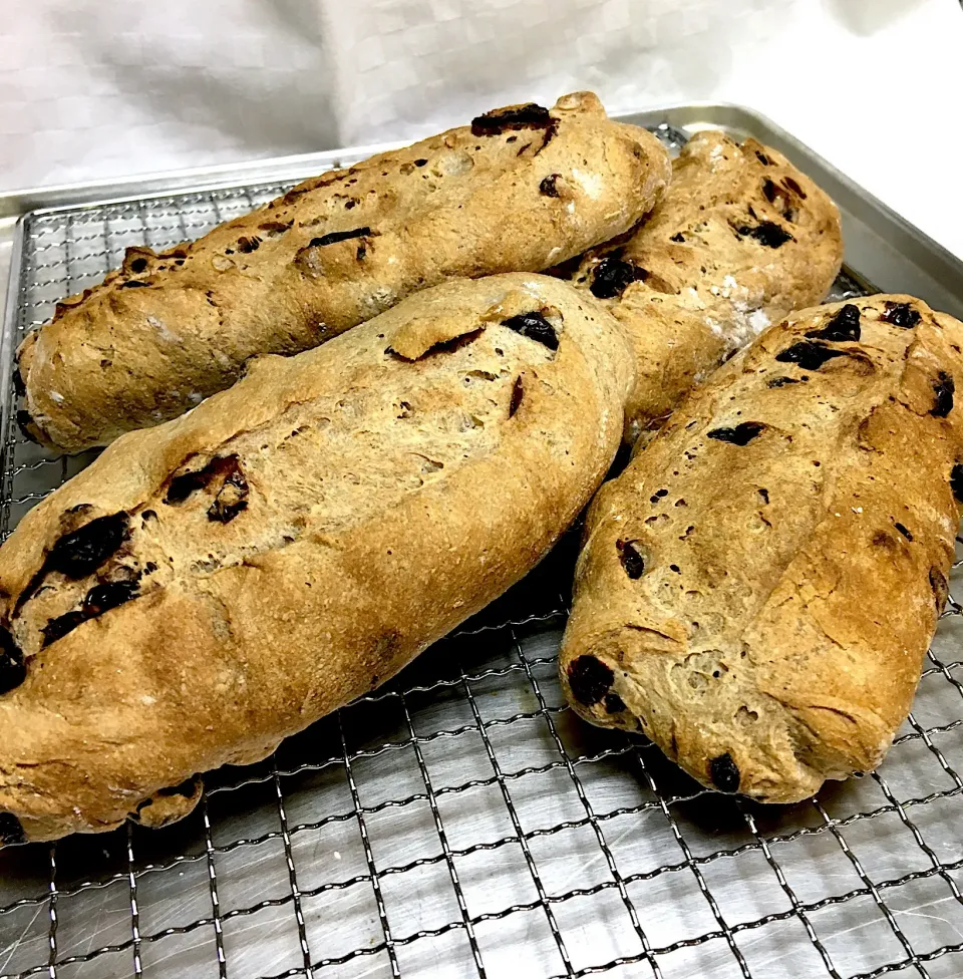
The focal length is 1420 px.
Tell me the distance from the viewpoint to the dried cranberry in crust at 512,119. I need it in centimetres. Use a full sentence. From where the picture was taken, the dried cranberry in crust at 512,119 is about 49.3 cm away.
What is the direct line distance between the dried cranberry in crust at 512,119 and the baked bread at 334,263? I need it in centimetres. Use a full sentence. The vector from the dried cranberry in crust at 512,119 to the baked bread at 334,263 has a length of 8.5 cm.
Do you think the dried cranberry in crust at 512,119 or the baked bread at 334,263 is bigger in real life? Use a full sentence. Taking the dried cranberry in crust at 512,119 and the baked bread at 334,263 at their real sizes, the bigger is the baked bread.
What's the depth of the baked bread at 334,263 in this frame? I need it in centimetres. Use a full sentence. The baked bread at 334,263 is at a depth of 46.3 cm.
